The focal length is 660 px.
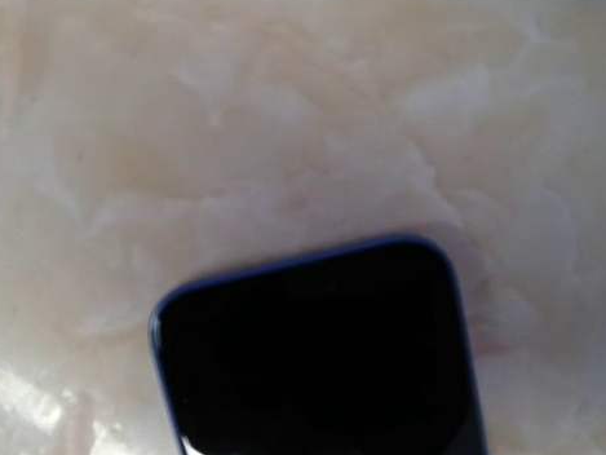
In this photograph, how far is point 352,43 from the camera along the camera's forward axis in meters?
0.15

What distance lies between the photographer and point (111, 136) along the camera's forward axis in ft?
0.50

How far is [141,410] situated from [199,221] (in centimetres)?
4.9

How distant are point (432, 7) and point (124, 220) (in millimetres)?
90

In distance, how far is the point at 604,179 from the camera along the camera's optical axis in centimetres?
16.0

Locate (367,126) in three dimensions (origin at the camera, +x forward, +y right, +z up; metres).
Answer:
(0.155, 0.015, 0.024)

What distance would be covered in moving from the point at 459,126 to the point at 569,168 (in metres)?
0.03

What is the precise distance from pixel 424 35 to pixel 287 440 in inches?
4.00

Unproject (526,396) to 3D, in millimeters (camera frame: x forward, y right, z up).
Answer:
(163, 57, -43)

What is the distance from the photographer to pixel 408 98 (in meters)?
0.15

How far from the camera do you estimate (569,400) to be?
164mm

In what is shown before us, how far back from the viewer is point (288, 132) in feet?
0.51

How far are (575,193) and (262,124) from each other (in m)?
0.08

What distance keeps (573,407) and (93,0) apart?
15.9cm

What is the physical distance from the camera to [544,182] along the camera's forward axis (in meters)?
0.16

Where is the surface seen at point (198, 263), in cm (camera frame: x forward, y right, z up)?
(15.5, -2.5, -0.8)

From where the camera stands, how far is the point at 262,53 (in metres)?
0.15

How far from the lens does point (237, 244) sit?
0.15 metres
